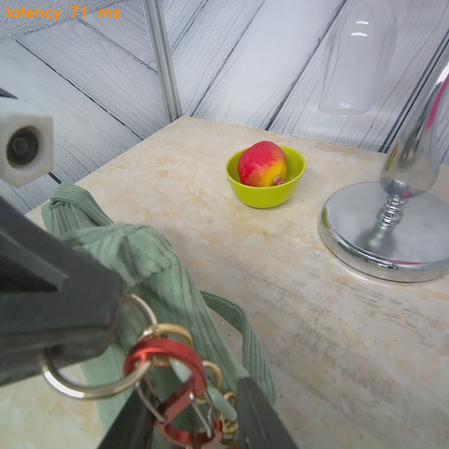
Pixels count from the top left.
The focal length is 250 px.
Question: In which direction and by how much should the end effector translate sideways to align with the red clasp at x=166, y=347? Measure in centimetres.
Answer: left 0.9 cm

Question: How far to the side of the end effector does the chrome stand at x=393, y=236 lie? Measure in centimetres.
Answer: right 21.2 cm

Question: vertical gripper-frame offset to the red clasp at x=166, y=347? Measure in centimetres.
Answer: up 2.8 cm

